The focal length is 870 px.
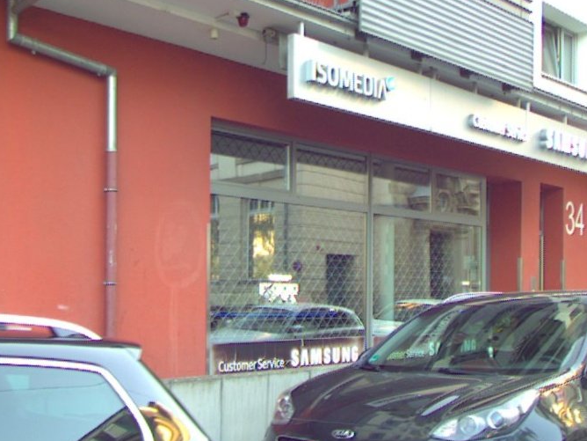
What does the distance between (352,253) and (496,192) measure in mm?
24744

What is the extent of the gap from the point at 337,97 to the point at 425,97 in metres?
1.71

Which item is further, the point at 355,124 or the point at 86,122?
the point at 355,124

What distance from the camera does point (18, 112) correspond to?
7565 mm

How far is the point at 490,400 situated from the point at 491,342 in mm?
2272

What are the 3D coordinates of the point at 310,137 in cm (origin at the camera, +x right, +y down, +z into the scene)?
(18, -97, 1099)

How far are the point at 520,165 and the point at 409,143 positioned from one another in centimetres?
334

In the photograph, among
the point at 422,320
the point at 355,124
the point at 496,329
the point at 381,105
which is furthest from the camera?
the point at 355,124

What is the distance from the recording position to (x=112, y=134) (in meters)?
8.21

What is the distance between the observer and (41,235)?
25.3 feet

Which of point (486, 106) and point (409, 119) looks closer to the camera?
point (409, 119)

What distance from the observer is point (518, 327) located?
6917mm

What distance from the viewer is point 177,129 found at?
9070 millimetres

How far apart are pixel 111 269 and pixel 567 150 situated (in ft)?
25.9

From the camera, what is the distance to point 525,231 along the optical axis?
49.9 feet

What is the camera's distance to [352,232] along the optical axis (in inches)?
1574

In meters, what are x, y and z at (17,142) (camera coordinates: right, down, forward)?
(-2.45, -0.68, 7.55)

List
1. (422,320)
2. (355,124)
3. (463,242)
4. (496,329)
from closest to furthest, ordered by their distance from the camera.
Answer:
(422,320)
(496,329)
(355,124)
(463,242)

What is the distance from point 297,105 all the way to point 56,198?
367 centimetres

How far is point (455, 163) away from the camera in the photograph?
44.9 ft

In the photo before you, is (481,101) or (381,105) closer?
(381,105)

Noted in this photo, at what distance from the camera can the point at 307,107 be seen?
1074cm

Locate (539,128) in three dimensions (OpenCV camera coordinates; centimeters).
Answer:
(332, -119, 1280)
